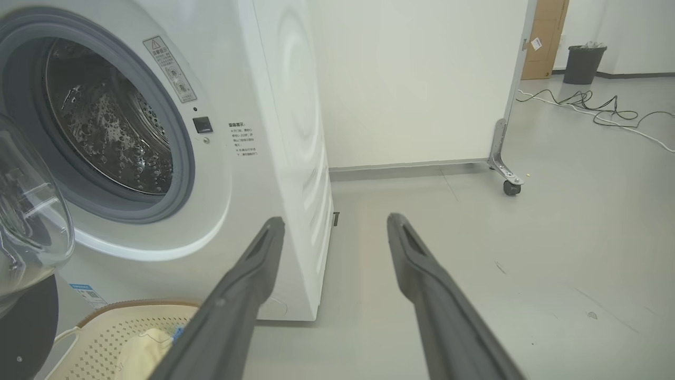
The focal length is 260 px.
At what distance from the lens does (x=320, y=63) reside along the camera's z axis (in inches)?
33.68

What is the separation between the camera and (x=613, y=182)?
0.90 meters

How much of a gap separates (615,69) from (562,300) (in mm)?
2625

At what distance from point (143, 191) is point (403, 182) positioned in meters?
0.85

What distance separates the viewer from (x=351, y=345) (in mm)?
532

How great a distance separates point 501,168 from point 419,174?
11.59 inches

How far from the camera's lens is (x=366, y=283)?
65.8 cm

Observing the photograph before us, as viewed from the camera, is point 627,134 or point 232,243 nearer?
point 232,243

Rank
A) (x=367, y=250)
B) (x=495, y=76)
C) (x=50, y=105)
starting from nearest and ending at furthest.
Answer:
(x=50, y=105), (x=367, y=250), (x=495, y=76)

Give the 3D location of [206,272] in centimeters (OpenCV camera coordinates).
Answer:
(-24.3, 15.4, 49.2)

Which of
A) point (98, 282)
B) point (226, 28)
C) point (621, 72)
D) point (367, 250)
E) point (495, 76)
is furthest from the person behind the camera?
point (621, 72)

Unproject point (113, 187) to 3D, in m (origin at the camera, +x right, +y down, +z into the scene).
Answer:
(-0.419, -0.005, 0.484)

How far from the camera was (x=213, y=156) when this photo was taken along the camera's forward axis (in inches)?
14.93

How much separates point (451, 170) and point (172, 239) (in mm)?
1012

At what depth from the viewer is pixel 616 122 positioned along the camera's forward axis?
1353mm

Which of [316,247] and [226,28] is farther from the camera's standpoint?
[316,247]

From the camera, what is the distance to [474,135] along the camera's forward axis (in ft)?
3.19

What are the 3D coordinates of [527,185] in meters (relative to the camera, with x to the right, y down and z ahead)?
(0.697, -0.016, 0.951)

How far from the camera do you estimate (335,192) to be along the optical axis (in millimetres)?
1039

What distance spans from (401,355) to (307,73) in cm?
59.3

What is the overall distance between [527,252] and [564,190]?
0.39 metres

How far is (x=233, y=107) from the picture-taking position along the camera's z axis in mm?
322
